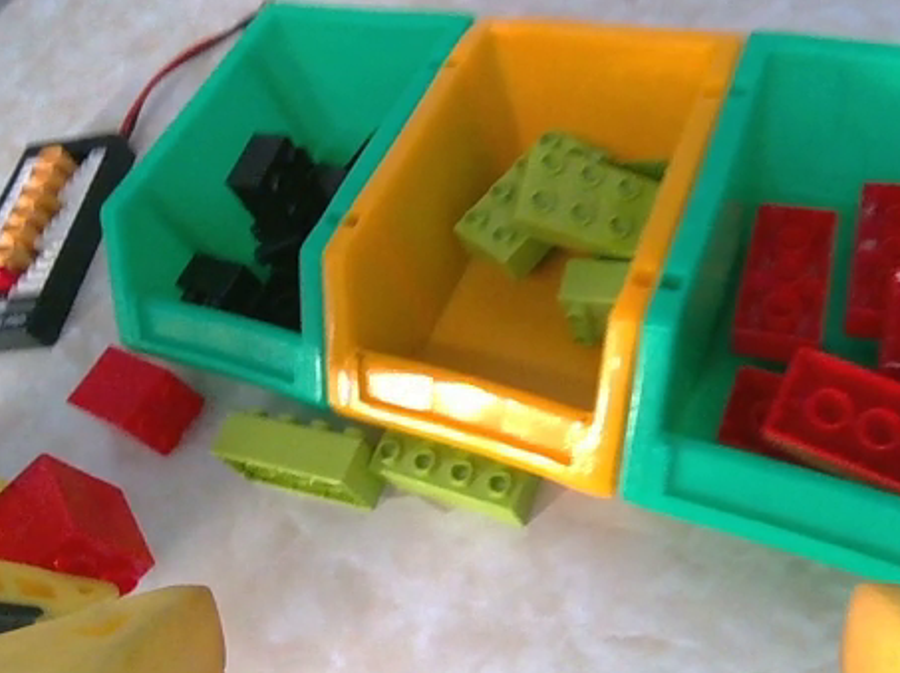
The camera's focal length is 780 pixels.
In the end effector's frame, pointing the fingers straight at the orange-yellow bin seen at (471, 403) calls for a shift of 0.8in to the left and 2.9in down.
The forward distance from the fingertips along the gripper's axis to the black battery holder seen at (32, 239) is 13.4in.
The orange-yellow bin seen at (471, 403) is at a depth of 11.1in.
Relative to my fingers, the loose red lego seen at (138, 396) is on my left.
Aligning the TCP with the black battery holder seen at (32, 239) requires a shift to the left.
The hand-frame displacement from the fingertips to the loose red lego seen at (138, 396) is 6.6in to the left, 3.9in down and 8.8in forward.
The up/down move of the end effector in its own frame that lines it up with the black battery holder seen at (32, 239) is 2.7in down.
